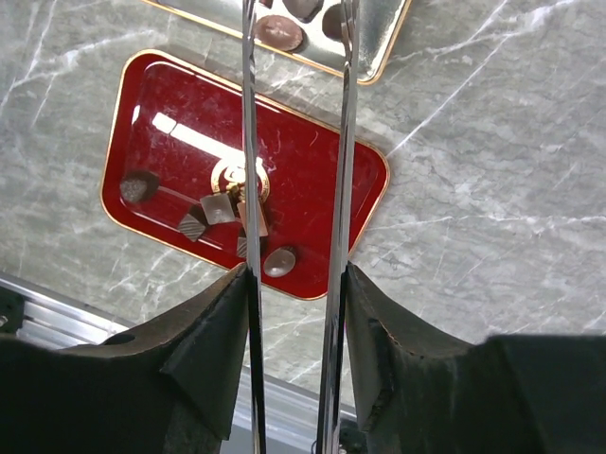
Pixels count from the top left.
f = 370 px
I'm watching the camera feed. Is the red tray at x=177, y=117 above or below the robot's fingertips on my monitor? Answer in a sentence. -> The red tray at x=177, y=117 appears above the robot's fingertips in the picture.
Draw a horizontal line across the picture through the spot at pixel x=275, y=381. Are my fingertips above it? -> Yes.
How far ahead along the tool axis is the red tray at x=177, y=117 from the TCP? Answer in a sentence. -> Looking down the gripper's axis, the fingertips are behind the red tray by 0.20 metres.
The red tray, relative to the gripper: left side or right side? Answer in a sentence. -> The lateral correction needed for the red tray is to the left.
